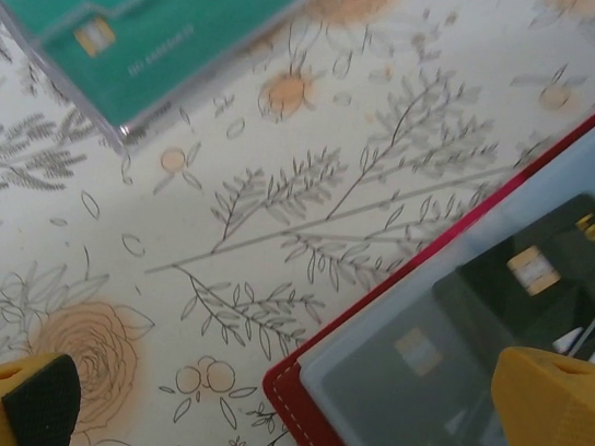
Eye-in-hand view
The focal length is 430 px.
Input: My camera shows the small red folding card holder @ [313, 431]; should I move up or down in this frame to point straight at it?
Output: Down
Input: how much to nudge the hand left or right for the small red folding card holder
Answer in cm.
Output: 0.9 centimeters right
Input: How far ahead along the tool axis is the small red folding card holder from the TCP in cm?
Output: Approx. 1.4 centimeters
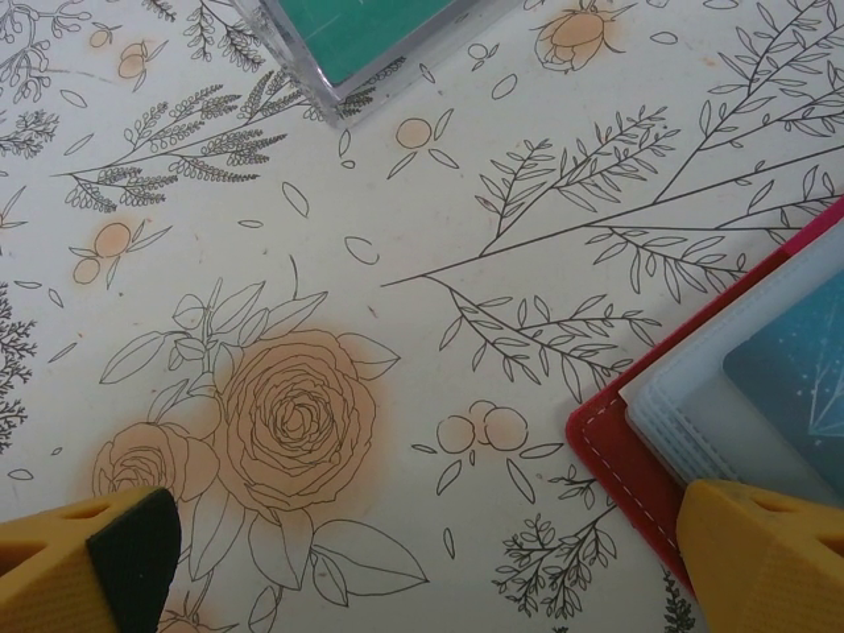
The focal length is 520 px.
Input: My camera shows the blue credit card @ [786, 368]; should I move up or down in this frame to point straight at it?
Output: Up
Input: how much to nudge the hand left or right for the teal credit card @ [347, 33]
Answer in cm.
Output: 2.0 centimeters left
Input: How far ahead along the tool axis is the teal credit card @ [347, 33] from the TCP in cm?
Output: Approx. 7.4 centimeters
